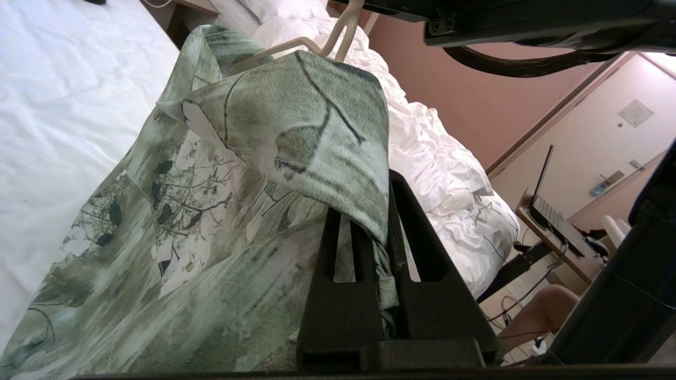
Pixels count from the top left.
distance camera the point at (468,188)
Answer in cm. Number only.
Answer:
125.4
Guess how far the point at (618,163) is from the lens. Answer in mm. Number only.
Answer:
3286
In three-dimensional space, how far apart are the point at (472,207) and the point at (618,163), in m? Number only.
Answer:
3.029
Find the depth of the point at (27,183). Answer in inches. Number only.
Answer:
16.1
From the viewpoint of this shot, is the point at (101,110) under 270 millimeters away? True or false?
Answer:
false
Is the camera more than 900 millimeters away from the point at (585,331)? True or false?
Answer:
false
